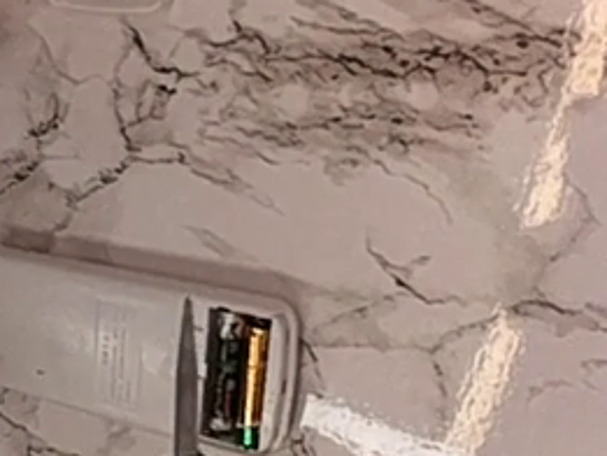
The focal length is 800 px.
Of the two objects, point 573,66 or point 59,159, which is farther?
point 59,159

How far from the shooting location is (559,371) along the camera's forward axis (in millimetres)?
233

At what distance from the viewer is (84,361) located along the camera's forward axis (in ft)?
0.89

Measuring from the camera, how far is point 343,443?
10.27 inches

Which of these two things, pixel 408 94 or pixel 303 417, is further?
pixel 303 417

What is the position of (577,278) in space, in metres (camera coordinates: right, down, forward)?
(0.081, 0.014, 0.229)

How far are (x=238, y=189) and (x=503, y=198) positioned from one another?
0.09m

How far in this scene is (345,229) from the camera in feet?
0.83

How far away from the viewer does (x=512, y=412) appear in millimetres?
240

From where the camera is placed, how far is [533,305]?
0.768 feet

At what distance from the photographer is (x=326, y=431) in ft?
0.86

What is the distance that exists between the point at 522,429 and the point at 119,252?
151 millimetres

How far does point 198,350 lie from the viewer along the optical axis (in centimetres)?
25.8

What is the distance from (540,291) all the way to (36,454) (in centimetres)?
21.0

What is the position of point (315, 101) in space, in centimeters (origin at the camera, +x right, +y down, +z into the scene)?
(0.4, -4.0, 25.1)

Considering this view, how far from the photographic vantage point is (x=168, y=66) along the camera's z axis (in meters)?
0.27

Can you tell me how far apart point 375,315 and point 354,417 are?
0.04 m

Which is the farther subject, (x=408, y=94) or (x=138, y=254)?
(x=138, y=254)

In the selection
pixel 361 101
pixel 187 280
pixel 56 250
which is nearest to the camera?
pixel 361 101

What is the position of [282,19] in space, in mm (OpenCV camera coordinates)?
(-6, -66, 251)

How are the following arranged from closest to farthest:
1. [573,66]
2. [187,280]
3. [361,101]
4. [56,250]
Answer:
1. [573,66]
2. [361,101]
3. [187,280]
4. [56,250]

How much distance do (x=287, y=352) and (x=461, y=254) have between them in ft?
0.21

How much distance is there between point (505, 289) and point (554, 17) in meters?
0.08
